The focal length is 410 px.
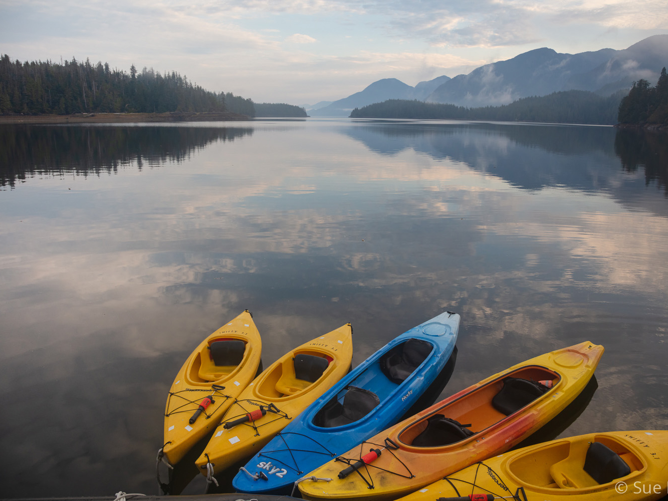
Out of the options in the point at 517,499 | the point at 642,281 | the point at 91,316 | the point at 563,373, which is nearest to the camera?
the point at 517,499

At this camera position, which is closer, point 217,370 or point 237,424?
point 237,424

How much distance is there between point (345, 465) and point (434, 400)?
11.2 ft

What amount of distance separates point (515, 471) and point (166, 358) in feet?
24.6

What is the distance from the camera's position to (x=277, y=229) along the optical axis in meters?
18.9

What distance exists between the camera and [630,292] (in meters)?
12.8

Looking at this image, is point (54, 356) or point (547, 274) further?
point (547, 274)

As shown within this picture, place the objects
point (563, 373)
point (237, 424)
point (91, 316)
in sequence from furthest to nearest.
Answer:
point (91, 316)
point (563, 373)
point (237, 424)

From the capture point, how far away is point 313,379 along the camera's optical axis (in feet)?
29.3

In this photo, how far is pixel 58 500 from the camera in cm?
540

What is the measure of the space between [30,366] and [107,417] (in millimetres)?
2920

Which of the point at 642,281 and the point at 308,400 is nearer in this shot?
the point at 308,400

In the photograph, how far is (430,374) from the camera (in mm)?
8442

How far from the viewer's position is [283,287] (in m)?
13.1

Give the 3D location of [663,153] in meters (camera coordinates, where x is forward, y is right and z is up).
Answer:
(50.88, 41.49, 12.21)

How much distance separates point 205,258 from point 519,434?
11.9 meters

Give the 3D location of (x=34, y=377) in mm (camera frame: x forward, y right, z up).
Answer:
(8828, -6364, -2701)

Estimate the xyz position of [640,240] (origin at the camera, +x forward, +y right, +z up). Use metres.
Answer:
(17.67, 13.38, 0.43)

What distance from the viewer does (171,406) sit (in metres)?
7.43

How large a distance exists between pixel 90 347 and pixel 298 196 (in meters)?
17.2

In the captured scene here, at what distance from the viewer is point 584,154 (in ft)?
177

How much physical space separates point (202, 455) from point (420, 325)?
18.8 feet

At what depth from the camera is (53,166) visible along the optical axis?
3702cm
